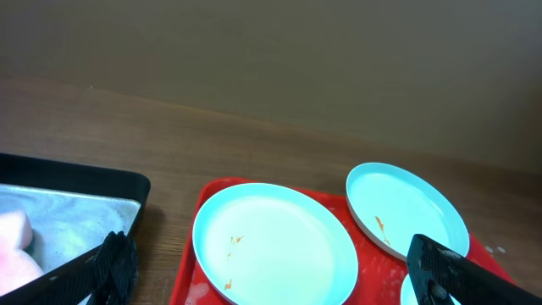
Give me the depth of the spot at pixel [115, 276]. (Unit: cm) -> The depth is 8.4 cm.
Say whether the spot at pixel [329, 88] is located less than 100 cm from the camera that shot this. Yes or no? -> yes
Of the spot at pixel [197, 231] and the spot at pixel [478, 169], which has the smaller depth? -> Pretty sure it's the spot at pixel [197, 231].
